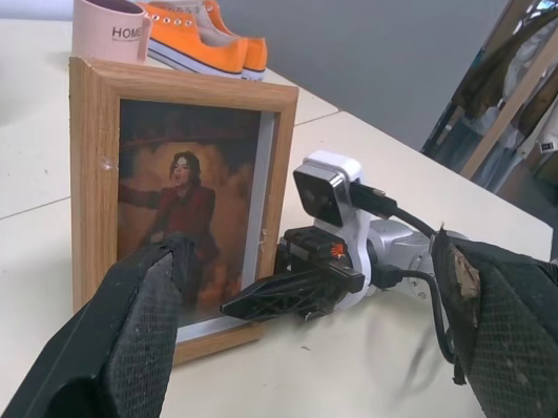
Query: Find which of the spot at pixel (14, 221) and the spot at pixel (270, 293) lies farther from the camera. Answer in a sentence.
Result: Ranking the spot at pixel (14, 221) and the spot at pixel (270, 293) by depth, the farther comes out as the spot at pixel (14, 221).
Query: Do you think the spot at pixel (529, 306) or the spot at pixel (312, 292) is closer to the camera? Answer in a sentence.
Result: For the spot at pixel (529, 306) versus the spot at pixel (312, 292), closer to the camera is the spot at pixel (529, 306).
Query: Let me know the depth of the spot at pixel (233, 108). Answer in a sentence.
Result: From the viewpoint of this photo, the spot at pixel (233, 108) is 22.6 cm away.
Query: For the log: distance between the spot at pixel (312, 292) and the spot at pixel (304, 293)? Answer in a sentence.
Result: From the spot at pixel (312, 292) to the spot at pixel (304, 293) it is 0.8 cm.
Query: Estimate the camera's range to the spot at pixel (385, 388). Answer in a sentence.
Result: In camera coordinates, the spot at pixel (385, 388) has a depth of 30.4 cm.
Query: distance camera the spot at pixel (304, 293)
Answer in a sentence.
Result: The camera sees the spot at pixel (304, 293) at a depth of 28.2 cm.
